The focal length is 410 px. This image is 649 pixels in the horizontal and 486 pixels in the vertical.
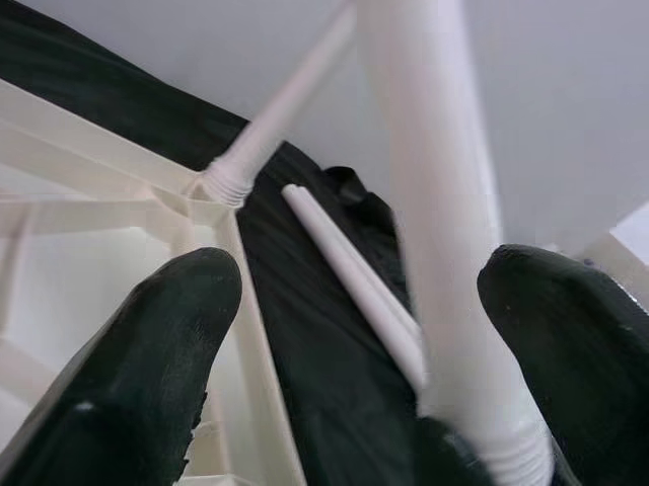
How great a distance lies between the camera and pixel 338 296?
58.4 centimetres

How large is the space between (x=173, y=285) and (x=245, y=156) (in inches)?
15.44

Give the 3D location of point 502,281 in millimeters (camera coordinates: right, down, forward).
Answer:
(39, 9, 92)

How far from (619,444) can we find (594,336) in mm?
16

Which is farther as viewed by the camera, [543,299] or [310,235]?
[310,235]

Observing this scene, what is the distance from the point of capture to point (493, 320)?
9.7 centimetres

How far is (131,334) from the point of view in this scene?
0.201 feet

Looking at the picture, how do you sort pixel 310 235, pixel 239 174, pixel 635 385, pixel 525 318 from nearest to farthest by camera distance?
pixel 635 385, pixel 525 318, pixel 239 174, pixel 310 235

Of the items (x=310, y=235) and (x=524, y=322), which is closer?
(x=524, y=322)

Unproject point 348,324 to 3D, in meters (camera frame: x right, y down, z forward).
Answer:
(0.025, 0.109, 0.545)

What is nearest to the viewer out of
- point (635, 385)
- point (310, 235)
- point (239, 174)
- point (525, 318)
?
point (635, 385)

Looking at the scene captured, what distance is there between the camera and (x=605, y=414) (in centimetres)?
6.3

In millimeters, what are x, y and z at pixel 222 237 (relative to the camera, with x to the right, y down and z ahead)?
(-115, -6, 437)

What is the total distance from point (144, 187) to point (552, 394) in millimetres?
401

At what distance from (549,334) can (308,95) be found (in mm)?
410

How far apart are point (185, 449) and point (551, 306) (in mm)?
72

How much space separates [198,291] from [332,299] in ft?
1.615

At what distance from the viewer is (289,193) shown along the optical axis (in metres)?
0.645

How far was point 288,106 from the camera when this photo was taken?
43.9 cm

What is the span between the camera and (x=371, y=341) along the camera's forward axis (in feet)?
1.816

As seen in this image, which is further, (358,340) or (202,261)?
(358,340)

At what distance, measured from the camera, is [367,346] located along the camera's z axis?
536mm

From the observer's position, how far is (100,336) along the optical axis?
61 mm
